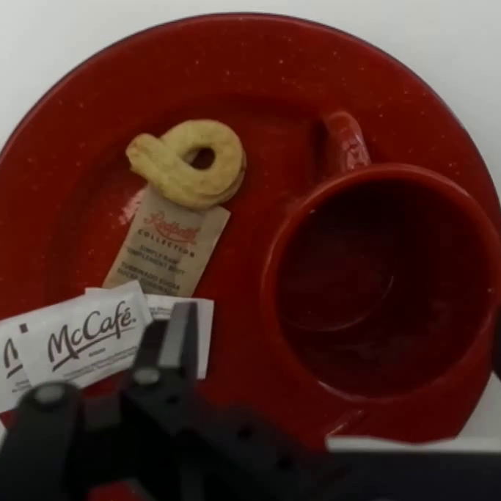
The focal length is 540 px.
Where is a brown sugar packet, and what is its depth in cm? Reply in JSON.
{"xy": [173, 235], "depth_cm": 25.8}
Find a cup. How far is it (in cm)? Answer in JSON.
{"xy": [385, 276], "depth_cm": 27.4}
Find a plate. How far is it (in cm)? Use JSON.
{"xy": [258, 72], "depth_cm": 24.4}
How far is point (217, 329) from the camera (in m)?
0.270
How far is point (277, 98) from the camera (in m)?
0.250
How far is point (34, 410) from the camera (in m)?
0.101
